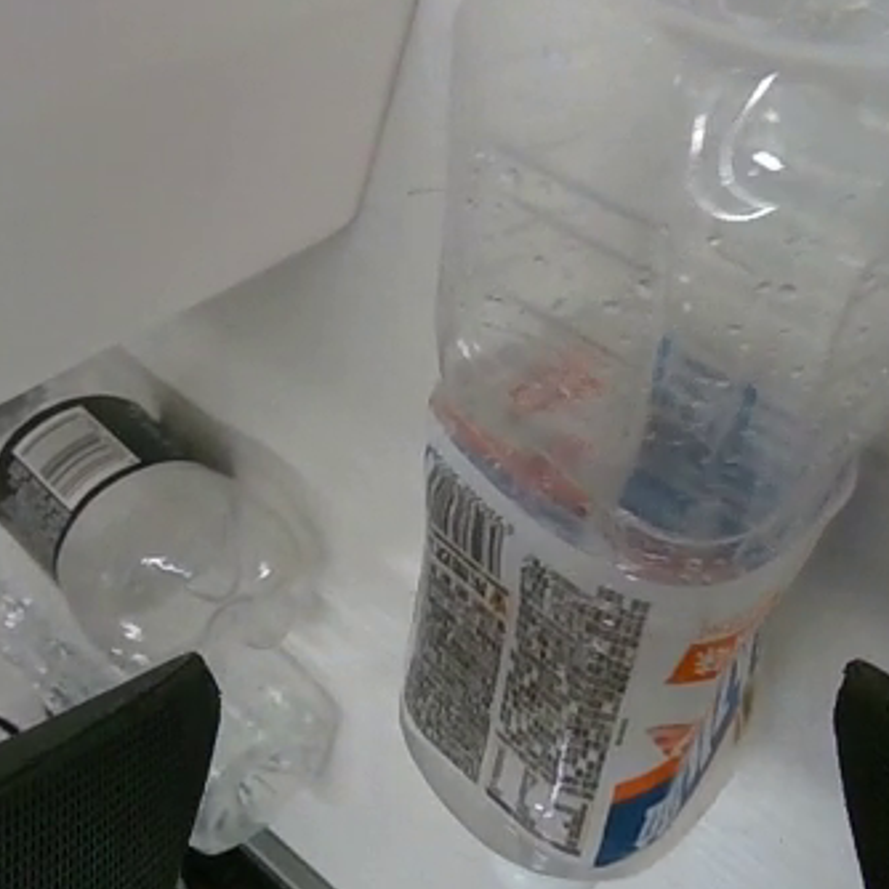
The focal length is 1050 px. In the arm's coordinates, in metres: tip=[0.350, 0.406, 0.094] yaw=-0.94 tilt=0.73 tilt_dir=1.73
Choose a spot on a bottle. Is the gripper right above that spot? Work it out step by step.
Bottle: at (605, 443)
Where the gripper would land: (577, 639)
Gap right in the image ≈ -0.003 m
Gap up in the image ≈ 0.028 m
Image right, in the arm's axes = (cos(yaw), sin(yaw)) = (cos(-0.94), sin(-0.94)) = (0.590, -0.808)
Image up, in the arm's axes = (-sin(yaw), cos(yaw)) = (0.808, 0.590)
Move = gap right · image right + gap up · image up = -0.003 · (0.590, -0.808) + 0.028 · (0.808, 0.590) = (0.021, 0.019) m
New position = tip + move = (0.350, 0.406) + (0.021, 0.019) = (0.371, 0.425) m
Length of the move = √(0.021² + 0.019²) = 0.028 m
Lined up (within 0.02 m)? 0.028 ≥ 0.02, so no
